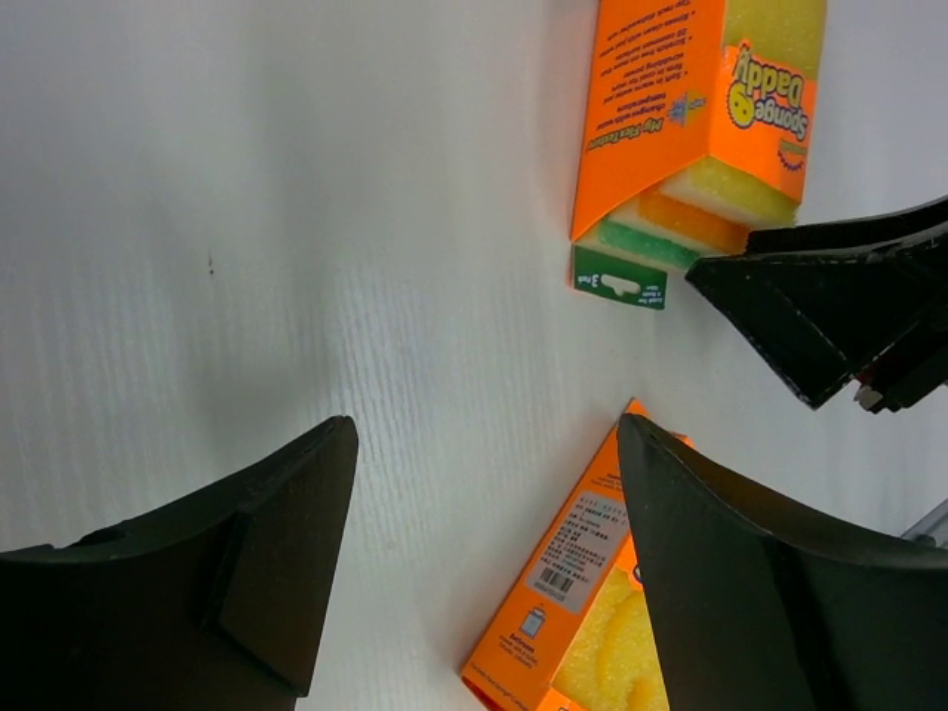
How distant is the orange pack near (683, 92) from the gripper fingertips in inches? 6.0 inches.
